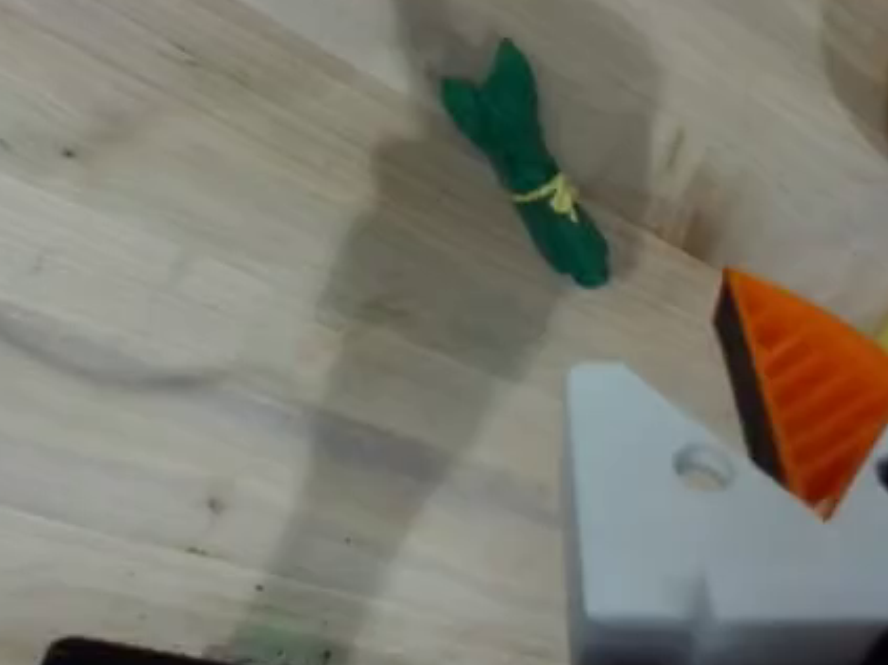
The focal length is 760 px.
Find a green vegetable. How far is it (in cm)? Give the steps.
Location: (527, 160)
Endpoints: (483, 81), (610, 274)
Size in pixels = √((610 - 483)² + (274 - 81)²) = 231 px
Real size ≈ 9.6 cm
Depth = focal length · real size / size in pixels = 760 · 9.6 / 231 = 31.6 cm
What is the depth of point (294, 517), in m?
0.344
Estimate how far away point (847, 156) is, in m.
0.357
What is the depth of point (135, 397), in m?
0.308
